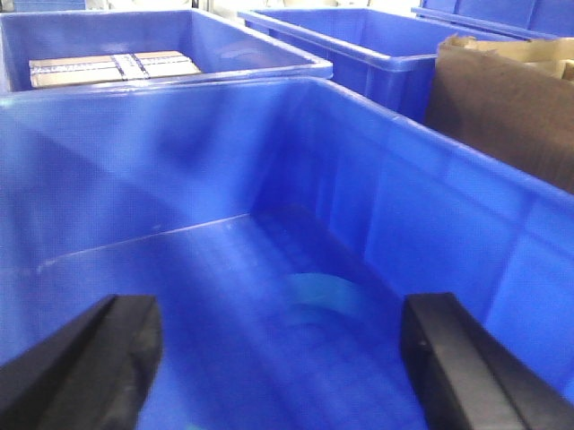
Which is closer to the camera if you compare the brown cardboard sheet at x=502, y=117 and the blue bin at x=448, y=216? The blue bin, I think.
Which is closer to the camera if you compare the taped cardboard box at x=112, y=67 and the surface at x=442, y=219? The surface at x=442, y=219, I think.
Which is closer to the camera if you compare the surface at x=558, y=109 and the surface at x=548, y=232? The surface at x=548, y=232, I think.
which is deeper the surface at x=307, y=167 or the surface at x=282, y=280 It's the surface at x=307, y=167.
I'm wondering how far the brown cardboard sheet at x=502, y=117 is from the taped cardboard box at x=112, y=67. About 63.9 centimetres apart.
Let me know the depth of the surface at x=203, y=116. Somewhere near 44.4 centimetres.
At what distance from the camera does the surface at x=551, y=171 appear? It's about 44.4 centimetres away.
